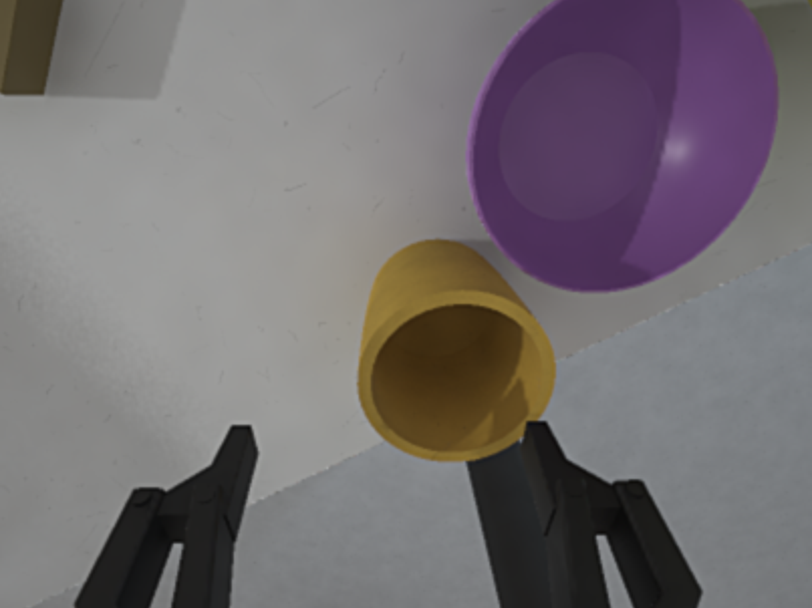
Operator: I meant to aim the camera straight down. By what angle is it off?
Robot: 22 degrees
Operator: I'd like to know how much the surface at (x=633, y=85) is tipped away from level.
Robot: 1 degree
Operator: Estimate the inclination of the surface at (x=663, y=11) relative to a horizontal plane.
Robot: 67 degrees
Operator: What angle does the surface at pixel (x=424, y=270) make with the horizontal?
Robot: 89 degrees
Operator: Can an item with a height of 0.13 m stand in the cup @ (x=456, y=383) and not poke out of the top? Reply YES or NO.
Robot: NO
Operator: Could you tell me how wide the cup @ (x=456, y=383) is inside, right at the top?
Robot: 0.06 m
